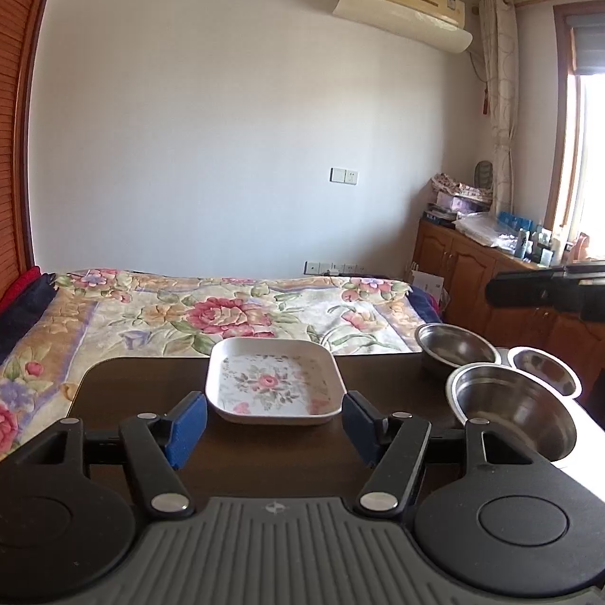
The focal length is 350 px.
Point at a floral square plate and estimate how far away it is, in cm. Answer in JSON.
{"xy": [258, 381], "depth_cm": 40.4}
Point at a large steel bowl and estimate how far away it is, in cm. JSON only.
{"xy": [511, 398], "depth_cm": 35.3}
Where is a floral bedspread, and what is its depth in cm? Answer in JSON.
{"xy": [103, 314], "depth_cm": 98.2}
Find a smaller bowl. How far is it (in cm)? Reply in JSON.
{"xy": [448, 347], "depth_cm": 48.3}
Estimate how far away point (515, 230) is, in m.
1.616
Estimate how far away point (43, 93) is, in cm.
138.4
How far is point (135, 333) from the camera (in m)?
0.938
